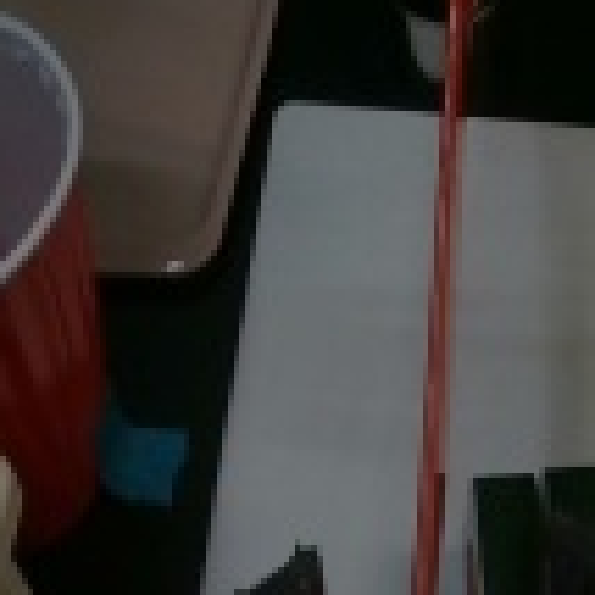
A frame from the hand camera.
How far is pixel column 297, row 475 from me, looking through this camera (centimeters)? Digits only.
31.3
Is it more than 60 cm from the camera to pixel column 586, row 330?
No
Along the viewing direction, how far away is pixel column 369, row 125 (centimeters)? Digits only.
40.0
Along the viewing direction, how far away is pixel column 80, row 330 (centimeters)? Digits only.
26.7
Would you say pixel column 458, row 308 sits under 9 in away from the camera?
No
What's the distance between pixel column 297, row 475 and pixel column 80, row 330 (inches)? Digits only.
3.5
